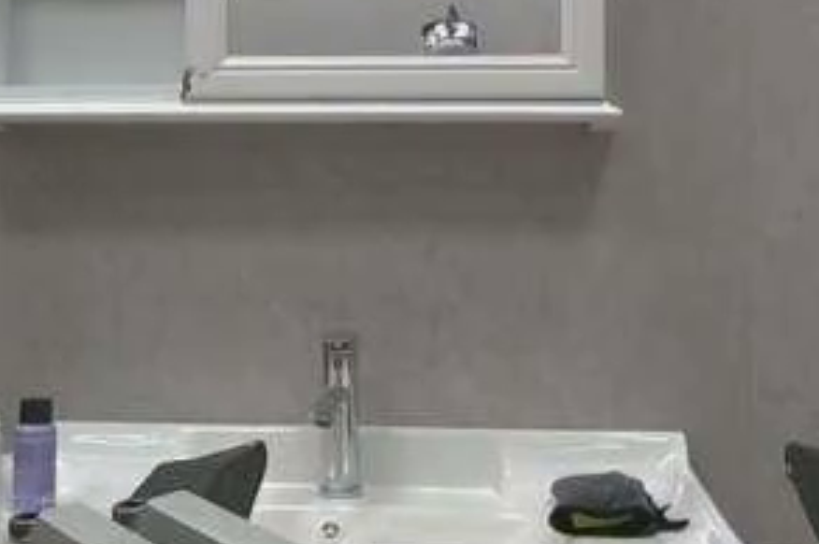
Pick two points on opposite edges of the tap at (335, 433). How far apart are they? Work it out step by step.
Real size ~ 18.6 cm
Opposite edges: (331, 335), (338, 494)
Apparent size = sqrt((338 - 331)**2 + (494 - 335)**2) = 159 px
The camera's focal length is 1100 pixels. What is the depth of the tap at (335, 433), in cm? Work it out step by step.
Depth = focal length * real size / apparent size = 1100 * 18.6 / 159 = 128.7 cm
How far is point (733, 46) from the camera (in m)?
1.325
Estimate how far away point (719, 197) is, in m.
1.321
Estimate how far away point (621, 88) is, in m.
1.329
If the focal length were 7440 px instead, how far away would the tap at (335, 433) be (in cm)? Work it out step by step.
Depth = focal length * real size / apparent size = 7440 * 18.6 / 159 = 870.3 cm
